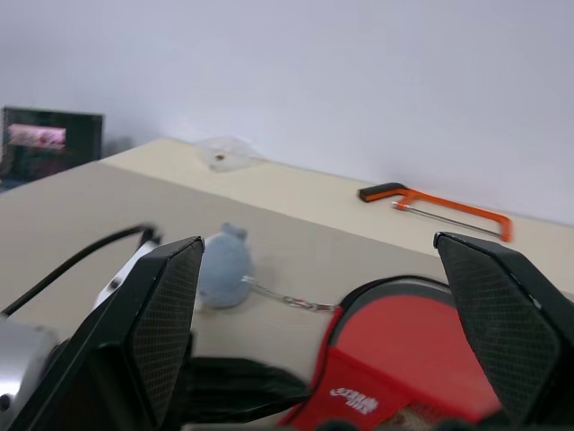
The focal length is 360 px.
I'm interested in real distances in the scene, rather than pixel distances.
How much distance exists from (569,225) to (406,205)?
0.267 metres

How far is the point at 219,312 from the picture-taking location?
40.5cm

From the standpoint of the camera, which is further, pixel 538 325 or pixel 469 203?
pixel 469 203

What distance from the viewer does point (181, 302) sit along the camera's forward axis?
85 millimetres

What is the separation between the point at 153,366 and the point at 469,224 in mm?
622

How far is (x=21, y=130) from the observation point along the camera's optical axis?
989 mm

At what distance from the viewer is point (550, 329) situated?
6.0 cm

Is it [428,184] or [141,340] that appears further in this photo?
[428,184]

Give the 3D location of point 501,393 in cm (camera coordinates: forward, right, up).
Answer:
(7.3, 4.6, -3.8)

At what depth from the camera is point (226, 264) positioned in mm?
394

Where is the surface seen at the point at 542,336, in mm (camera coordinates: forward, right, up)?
(61, 46, -21)

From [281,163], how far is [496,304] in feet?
2.477

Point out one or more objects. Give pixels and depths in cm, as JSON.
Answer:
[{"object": "small grey pouch", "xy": [222, 268], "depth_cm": 39.2}]

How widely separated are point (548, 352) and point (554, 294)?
0.038 feet

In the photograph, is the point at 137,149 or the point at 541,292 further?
the point at 137,149

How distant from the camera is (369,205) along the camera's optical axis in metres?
0.650

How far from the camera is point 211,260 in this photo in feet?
1.277

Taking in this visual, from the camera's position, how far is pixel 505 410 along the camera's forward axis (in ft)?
0.238
